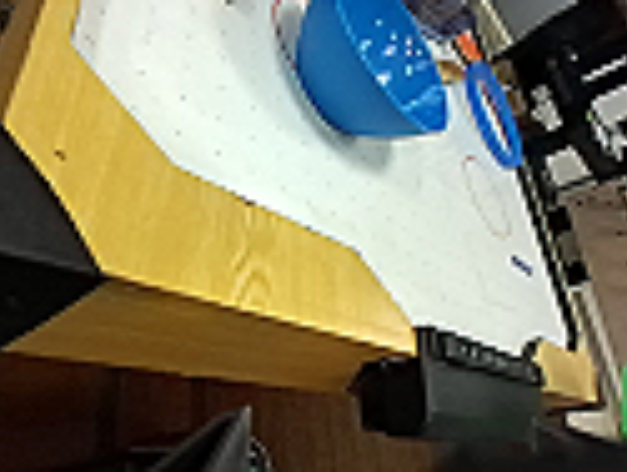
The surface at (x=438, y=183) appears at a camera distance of 20.9 inches.
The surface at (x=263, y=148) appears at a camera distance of 12.1 inches.
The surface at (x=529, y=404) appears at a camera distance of 16.4 inches.
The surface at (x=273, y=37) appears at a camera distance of 14.6 inches.
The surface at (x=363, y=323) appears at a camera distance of 11.2 inches.
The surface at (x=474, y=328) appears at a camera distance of 18.0 inches.
